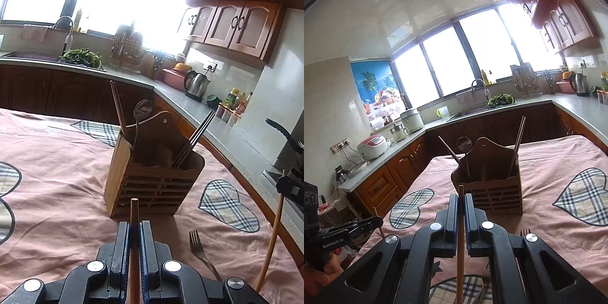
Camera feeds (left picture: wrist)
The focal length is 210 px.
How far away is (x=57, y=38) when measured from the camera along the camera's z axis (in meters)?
1.449

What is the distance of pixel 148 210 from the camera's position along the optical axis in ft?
1.220

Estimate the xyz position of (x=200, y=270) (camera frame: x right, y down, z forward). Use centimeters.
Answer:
(8.8, 19.9, 30.3)

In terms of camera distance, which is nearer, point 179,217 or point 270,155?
point 179,217

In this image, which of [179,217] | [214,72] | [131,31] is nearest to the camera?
[179,217]

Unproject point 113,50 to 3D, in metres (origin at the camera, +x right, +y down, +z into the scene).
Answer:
(-0.300, -0.855, 1.548)

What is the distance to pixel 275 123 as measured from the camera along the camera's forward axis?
2.227ft

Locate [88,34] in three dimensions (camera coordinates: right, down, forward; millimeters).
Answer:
(-532, -1067, 1552)

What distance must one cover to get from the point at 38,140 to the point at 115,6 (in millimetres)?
1865

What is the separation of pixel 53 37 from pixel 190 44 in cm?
142.2

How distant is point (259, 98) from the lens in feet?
3.302

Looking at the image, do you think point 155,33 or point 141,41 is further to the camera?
point 155,33

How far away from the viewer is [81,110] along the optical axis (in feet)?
4.510

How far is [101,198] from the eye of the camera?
0.377 metres

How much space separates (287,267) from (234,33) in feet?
4.319

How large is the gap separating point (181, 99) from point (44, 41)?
1.267 meters

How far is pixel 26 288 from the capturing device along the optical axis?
0.173 ft

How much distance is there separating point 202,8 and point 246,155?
139.1cm

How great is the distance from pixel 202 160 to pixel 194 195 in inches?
6.71

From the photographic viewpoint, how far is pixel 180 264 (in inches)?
3.04

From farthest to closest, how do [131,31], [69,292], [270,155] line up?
[131,31]
[270,155]
[69,292]

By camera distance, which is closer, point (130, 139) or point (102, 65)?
point (130, 139)

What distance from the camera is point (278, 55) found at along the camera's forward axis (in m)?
0.888
